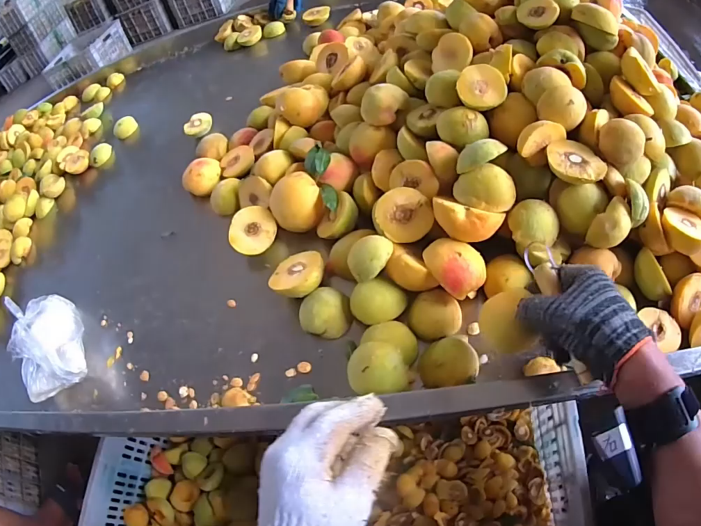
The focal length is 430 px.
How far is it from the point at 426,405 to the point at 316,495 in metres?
0.161

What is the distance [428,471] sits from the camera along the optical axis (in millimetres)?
588

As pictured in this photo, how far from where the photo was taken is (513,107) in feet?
1.456

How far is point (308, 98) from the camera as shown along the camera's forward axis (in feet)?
2.026

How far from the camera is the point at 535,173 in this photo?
1.468 feet

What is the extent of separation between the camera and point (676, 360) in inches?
13.08

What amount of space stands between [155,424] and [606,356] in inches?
17.20

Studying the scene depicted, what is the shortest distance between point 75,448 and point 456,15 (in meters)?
1.157

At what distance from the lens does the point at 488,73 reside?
0.446m

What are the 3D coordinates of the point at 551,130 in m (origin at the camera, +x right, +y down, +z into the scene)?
(0.208, -0.148, 0.406)

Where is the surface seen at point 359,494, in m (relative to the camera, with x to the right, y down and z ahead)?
(0.002, 0.151, 0.254)

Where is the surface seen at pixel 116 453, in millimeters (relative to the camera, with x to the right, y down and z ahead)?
(-423, 310, 615)

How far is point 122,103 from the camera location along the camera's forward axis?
0.970 metres

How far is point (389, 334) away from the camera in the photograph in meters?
0.429

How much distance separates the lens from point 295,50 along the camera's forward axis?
95.1cm

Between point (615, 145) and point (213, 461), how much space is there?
0.749 m

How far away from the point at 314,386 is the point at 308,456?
19.3 centimetres
